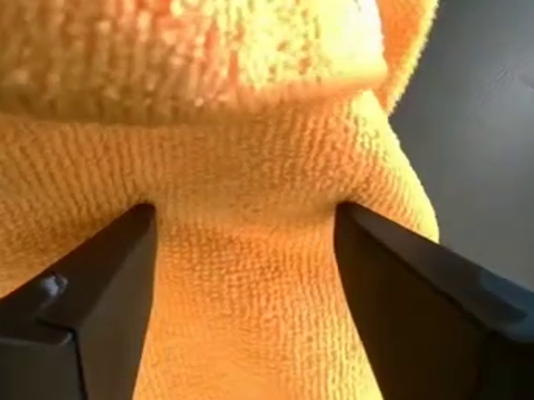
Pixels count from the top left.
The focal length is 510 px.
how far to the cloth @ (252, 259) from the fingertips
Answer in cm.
0.7 cm.
